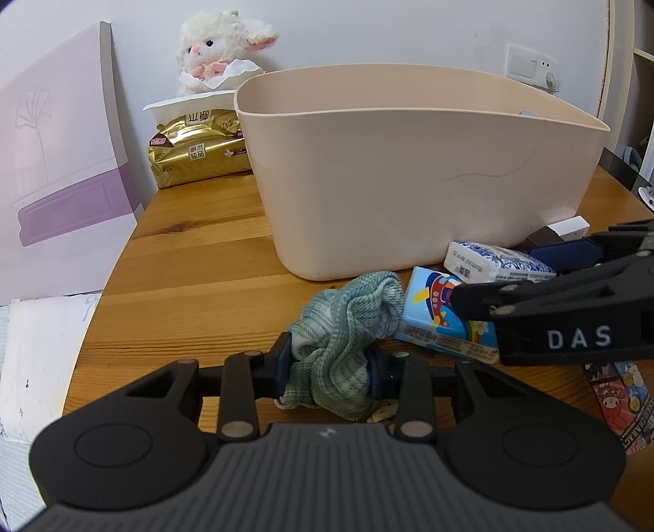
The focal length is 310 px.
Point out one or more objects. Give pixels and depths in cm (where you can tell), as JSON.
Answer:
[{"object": "white plush lamb", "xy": [221, 45], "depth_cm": 33.2}, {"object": "printed card", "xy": [621, 393]}, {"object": "lilac panel", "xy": [61, 164]}, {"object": "gold tissue pack", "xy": [196, 147], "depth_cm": 32.1}, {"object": "cartoon-printed tissue pack", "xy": [442, 315], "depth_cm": 15.7}, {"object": "pale beige plastic bin", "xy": [409, 180], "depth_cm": 14.9}]

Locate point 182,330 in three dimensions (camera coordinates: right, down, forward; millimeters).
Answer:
(-99, 43, 188)

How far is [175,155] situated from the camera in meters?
0.319

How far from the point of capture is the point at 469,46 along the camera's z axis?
44.7 cm

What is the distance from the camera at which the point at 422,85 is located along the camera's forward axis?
291mm

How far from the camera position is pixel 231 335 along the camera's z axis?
184 millimetres

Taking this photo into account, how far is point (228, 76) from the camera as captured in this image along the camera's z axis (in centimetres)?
34.1

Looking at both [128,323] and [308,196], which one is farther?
[128,323]

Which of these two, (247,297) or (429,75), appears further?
(429,75)

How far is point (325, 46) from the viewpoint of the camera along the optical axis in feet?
1.449

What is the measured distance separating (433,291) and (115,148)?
550 mm

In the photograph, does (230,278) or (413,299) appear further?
(230,278)

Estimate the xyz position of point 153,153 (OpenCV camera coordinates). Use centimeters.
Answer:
(-21.4, -14.0, 31.1)

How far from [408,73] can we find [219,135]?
0.230 metres

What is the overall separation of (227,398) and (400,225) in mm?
135

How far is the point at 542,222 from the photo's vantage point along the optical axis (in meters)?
0.197

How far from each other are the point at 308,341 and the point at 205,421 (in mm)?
80

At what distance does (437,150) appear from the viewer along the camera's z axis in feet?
0.449
